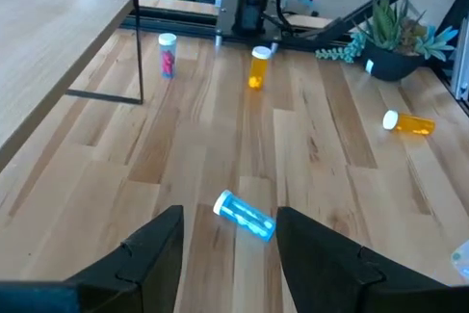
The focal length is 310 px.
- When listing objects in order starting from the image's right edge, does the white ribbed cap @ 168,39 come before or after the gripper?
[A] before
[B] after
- [B] after
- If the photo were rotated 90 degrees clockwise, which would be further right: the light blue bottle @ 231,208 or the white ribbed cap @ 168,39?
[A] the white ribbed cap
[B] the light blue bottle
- [A] the white ribbed cap
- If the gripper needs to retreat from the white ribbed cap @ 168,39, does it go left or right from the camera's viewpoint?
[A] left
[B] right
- [B] right
